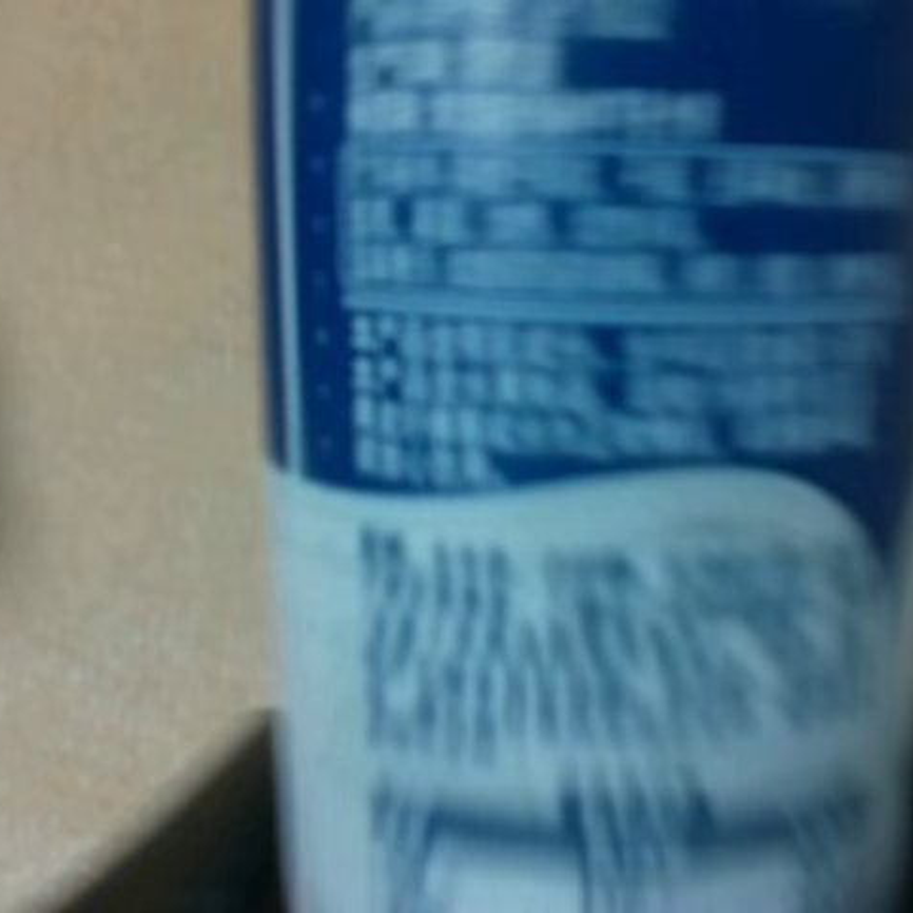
Compute the lateral displacement of the can from the center of the fingertips.
Something like 0.002 m to the right.
Is the can higher or lower than the gripper's aim point in the wrist camera, and by what distance?
Moving 0.056 m up aligns it.
Compute the depth of the can in camera coordinates.
About 0.077 m.
